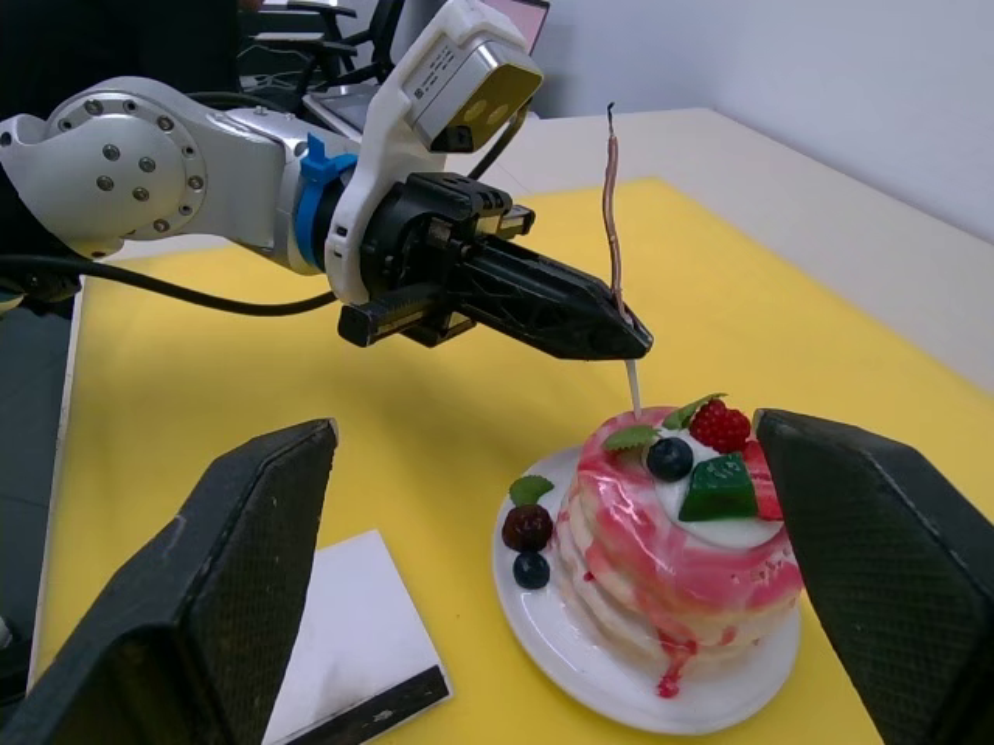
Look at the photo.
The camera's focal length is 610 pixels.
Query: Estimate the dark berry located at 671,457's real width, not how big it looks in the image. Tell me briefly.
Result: Maybe 1.5 cm.
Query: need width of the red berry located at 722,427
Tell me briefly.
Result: Around 1.8 cm across.
